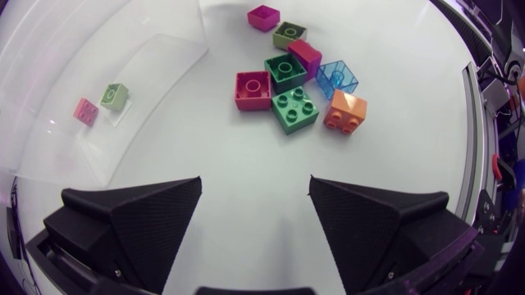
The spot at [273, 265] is 0.0 cm above the tabletop.
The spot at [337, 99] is 3.0 cm above the tabletop.
